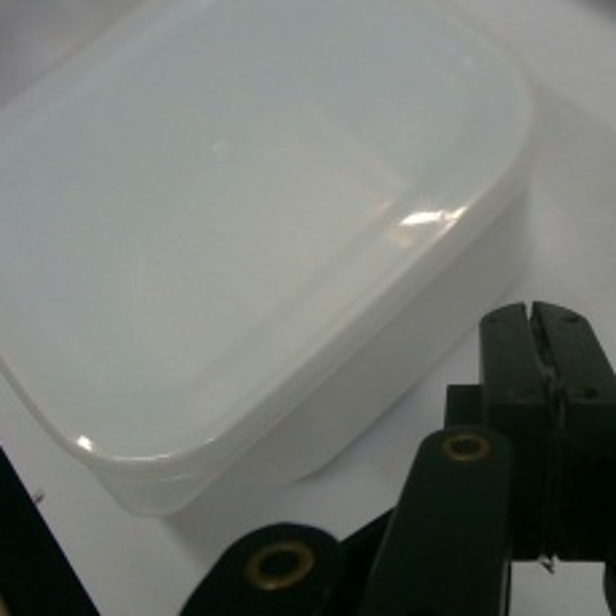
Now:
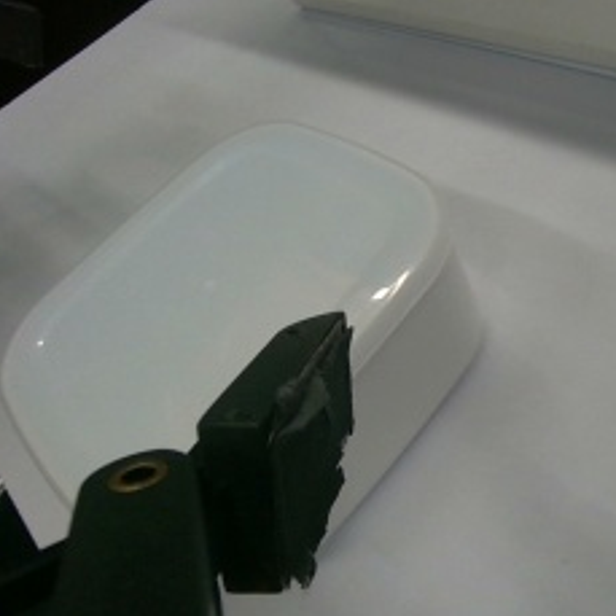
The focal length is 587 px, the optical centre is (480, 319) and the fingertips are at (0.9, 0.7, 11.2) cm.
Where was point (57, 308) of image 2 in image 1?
[6, 139]
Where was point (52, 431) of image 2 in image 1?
[2, 308]
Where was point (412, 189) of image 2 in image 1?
[506, 84]
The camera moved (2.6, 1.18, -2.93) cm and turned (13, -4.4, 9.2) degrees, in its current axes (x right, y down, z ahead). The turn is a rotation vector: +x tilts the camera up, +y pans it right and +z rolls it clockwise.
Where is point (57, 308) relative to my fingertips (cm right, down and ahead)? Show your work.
Match in image 1: (6, 139)
Lens distortion: small
Without the rotation = (6, 139) rotated by (-13, 4.4, -9.2) degrees = (77, 350)
Disparity in y = 350 - 308 = 42 px
Pixels from centre = 350 - 319 = 31 px
Depth = (focal length * move down - pixels from centre * move ahead) / disparity = (587 * 1.18 - 31 * (-2.93)) / 42 = (692.66 - (-90.83)) / 42 = 783.49 / 42 = 18.7 cm
Right of the camera = (x - centre x) * depth / focal length = (57 - 480) * 18.7 / 587 = -13.5 cm
Down from the camera = (y - centre y) * depth / focal length = (308 - 319) * 18.7 / 587 = -0.4 cm
Offset = (right, down, depth) - fingertips = (-13.5, -0.4, 18.7) - (0.9, 0.7, 11.2) = (-14.4, -1.1, 7.5) cm
Would closing now pinch that exact spot? no
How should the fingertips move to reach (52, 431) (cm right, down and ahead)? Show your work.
Match in image 1: (2, 308)
Lens distortion: small
Without the rotation = (2, 308) rotated by (-13, 4.4, -9.2) degrees = (72, 512)
Disparity in y = 512 - 431 = 81 px
Pixels from centre = 512 - 319 = 193 px
Depth = (focal length * move down - pixels from centre * move ahead) / disparity = (587 * 1.18 - 193 * (-2.93)) / 81 = (692.66 - (-565.49)) / 81 = 1258.15 / 81 = 15.5 cm
Right of the camera = (x - centre x) * depth / focal length = (52 - 480) * 15.5 / 587 = -11.3 cm
Down from the camera = (y - centre y) * depth / focal length = (431 - 319) * 15.5 / 587 = 3.0 cm
Offset = (right, down, depth) - fingertips = (-11.3, 3.0, 15.5) - (0.9, 0.7, 11.2) = (-12.2, 2.3, 4.3) cm
Would closing now pinch that exact spot? no
